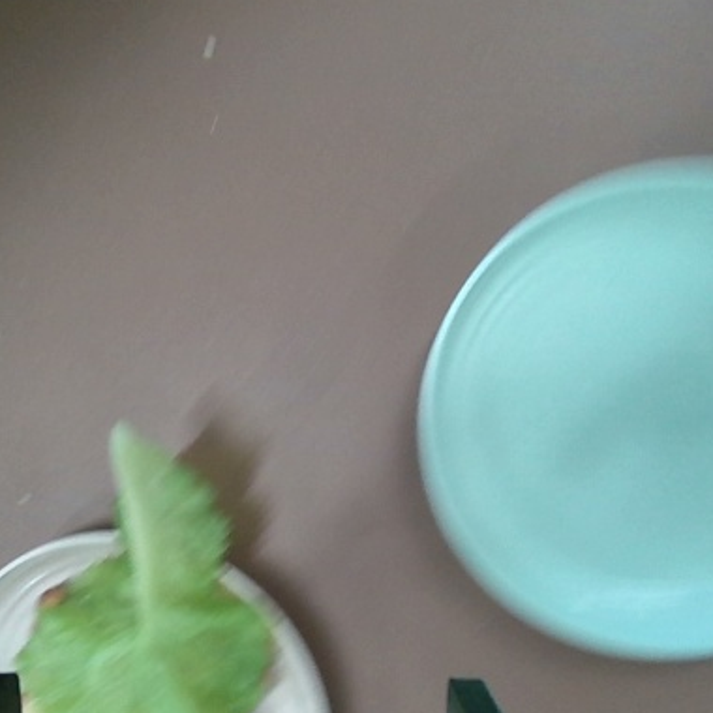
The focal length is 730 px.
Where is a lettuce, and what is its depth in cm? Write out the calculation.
Position in the image: (145, 663)
Opposite edges: (64, 587), (265, 671)
Size in pixels = √((265 - 64)² + (671 - 587)²) = 218 px
Actual size ≈ 10.3 cm
Depth = focal length · actual size / size in pixels = 730 · 10.3 / 218 = 34.5 cm
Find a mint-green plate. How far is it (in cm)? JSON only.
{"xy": [653, 394], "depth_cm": 31.3}
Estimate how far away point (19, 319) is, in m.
0.369
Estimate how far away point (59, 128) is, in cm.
35.7
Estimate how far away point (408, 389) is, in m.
0.337
